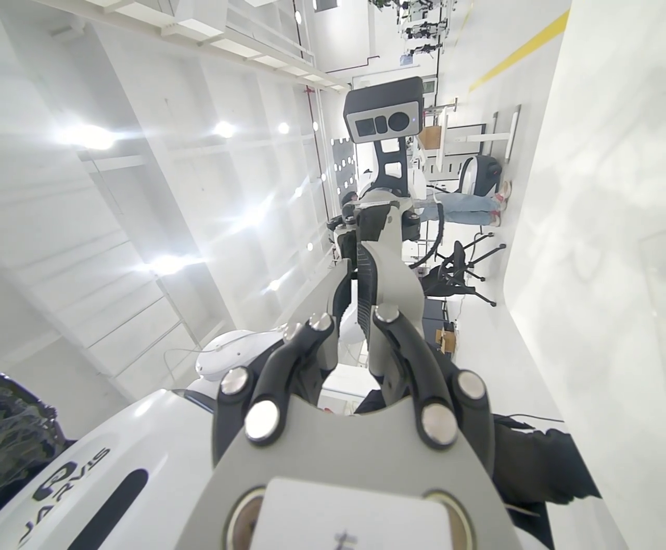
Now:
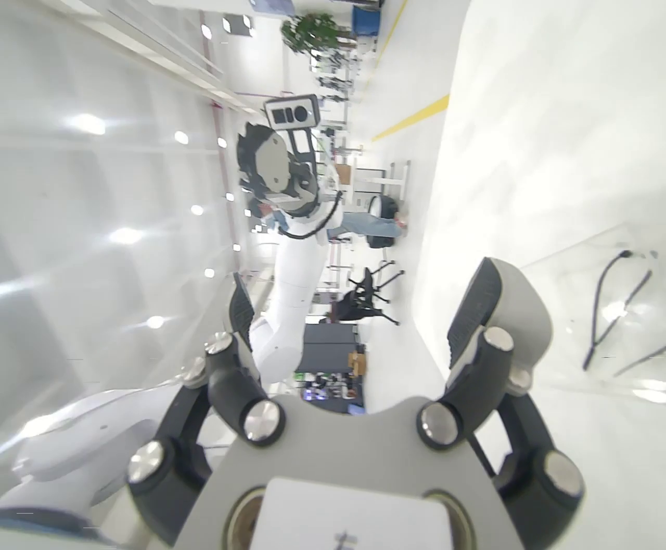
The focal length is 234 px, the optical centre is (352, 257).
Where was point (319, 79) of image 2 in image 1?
[407, 31]
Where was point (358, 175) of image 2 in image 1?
[450, 136]
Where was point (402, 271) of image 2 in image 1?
[503, 244]
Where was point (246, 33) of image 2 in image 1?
[333, 5]
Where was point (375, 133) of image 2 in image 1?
[475, 78]
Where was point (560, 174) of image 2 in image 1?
out of view
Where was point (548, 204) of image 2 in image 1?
out of view
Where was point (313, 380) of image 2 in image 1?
hidden
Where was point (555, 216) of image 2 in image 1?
out of view
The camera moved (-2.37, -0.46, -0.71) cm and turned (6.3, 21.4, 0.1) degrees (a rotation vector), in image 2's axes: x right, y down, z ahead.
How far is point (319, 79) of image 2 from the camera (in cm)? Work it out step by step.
In image 1: (407, 31)
Lens distortion: small
With the camera's turn undone = (407, 31) rotated by (-6.3, -21.4, -0.1) degrees = (317, 79)
Shift in x = 317 - 319 = -2 px, too small to triangulate
Estimated depth ≈ 583.9 cm
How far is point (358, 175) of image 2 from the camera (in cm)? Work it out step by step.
In image 1: (450, 136)
Lens distortion: small
With the camera's turn undone = (450, 136) rotated by (-6.3, -21.4, -0.1) degrees = (355, 175)
Shift in x = 355 - 358 = -3 px, too small to triangulate
Estimated depth ≈ 313.8 cm
